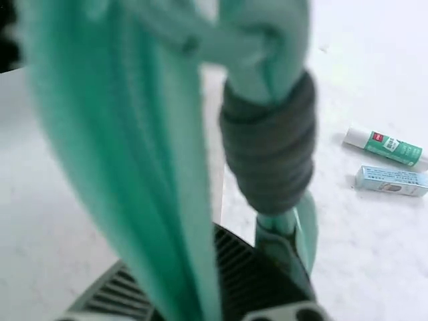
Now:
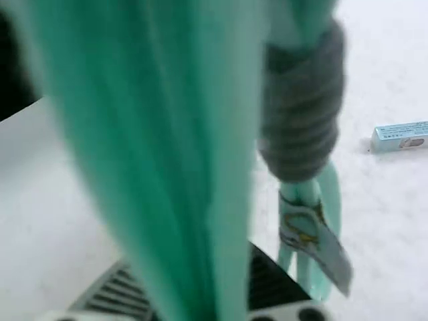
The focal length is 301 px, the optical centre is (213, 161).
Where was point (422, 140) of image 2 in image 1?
[400, 188]
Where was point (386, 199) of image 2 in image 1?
[360, 235]
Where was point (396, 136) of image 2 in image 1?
[378, 178]
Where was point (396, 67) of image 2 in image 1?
[388, 115]
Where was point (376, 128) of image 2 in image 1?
[362, 167]
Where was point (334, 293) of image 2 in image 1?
hidden
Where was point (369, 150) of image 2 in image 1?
[352, 187]
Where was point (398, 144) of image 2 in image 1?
[379, 185]
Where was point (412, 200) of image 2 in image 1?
[384, 240]
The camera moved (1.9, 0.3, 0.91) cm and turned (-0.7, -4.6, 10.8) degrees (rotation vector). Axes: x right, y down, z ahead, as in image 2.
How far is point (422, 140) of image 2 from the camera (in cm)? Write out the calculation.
Same point in image 1: (400, 188)
Lens distortion: small
Without the rotation = (400, 188) rotated by (0.7, 4.6, -10.8) degrees = (437, 146)
Parallax in x = 437 - 422 = 15 px
Pixels from centre = 437 - 213 = 224 px
Depth = (focal length * move right - pixels from centre * move ahead) / parallax = (301 * 1.9 - 224 * 0.91) / 15 = (571.9 - 203.84) / 15 = 368.06 / 15 = 24.5 cm
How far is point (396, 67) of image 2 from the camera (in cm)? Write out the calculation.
Same point in image 1: (388, 115)
Lens distortion: small
Without the rotation = (388, 115) rotated by (0.7, 4.6, -10.8) degrees = (409, 73)
Parallax in x = 409 - 396 = 13 px
Pixels from centre = 409 - 213 = 196 px
Depth = (focal length * move right - pixels from centre * move ahead) / parallax = (301 * 1.9 - 196 * 0.91) / 13 = (571.9 - 178.36) / 13 = 393.54 / 13 = 30.3 cm
